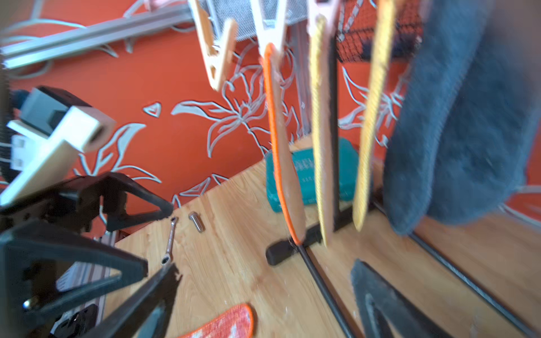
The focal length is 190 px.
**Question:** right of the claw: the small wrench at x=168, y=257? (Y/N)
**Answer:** N

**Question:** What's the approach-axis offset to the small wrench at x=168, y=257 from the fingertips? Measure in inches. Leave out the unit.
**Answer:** 9.2

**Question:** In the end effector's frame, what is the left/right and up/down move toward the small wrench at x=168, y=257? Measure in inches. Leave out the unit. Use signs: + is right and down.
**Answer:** (-8.8, 11.1)

